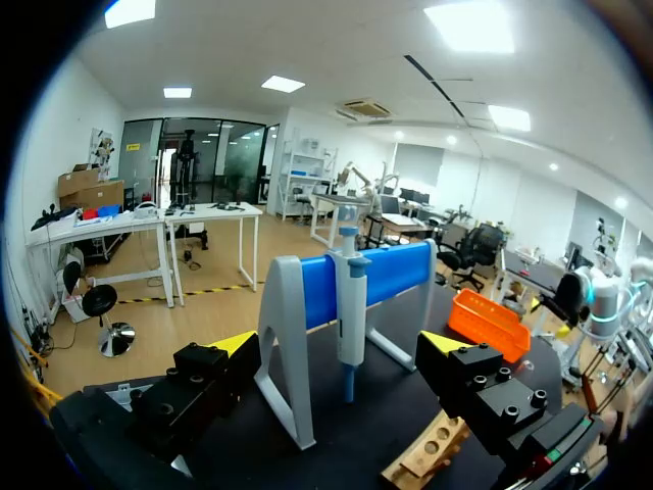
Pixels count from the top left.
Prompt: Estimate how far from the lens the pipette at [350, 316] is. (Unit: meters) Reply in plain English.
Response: Around 0.20 m.

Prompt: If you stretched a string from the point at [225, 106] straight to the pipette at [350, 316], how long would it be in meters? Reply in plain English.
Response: My estimate is 5.76 m.

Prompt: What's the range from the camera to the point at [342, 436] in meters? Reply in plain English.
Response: Looks like 0.25 m.

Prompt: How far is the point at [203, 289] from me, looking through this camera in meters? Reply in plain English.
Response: Around 1.74 m.

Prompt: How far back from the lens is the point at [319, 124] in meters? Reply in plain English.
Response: I'd estimate 4.38 m.

